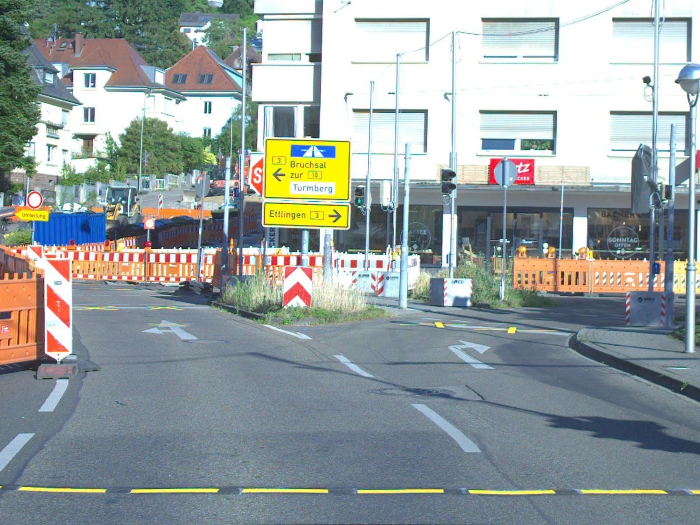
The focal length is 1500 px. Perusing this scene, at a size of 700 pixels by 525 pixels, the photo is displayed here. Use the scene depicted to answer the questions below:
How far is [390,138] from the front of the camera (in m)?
49.7

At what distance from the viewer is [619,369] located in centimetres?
1861

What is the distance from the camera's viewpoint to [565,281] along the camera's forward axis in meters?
42.2

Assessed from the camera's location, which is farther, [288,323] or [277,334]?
[288,323]

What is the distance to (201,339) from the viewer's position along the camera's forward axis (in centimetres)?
2219

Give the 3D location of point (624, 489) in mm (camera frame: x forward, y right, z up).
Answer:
(9398, 1718, -1413)

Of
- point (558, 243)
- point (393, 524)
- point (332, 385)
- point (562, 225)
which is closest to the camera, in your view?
point (393, 524)

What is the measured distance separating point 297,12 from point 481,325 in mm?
25939

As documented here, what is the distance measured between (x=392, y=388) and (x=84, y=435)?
4814 millimetres

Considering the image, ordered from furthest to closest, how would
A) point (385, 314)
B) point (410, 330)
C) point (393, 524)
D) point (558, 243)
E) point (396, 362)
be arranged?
point (558, 243) → point (385, 314) → point (410, 330) → point (396, 362) → point (393, 524)

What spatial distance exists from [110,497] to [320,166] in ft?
67.4

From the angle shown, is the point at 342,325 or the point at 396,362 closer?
the point at 396,362

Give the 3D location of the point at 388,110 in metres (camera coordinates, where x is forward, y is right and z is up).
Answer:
(49.74, 1.28, 5.00)

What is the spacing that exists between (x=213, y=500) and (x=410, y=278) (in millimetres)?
28252

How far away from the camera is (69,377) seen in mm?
16071

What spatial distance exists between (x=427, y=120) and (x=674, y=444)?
38.5 m

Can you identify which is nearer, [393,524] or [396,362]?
[393,524]

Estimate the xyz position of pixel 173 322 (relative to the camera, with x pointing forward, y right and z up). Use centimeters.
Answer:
(2616, -309, -104)

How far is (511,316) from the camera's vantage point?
1172 inches

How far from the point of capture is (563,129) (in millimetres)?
48544

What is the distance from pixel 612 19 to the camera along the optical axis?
1891 inches

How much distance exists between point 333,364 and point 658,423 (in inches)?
243

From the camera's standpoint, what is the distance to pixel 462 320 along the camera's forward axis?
92.5 ft
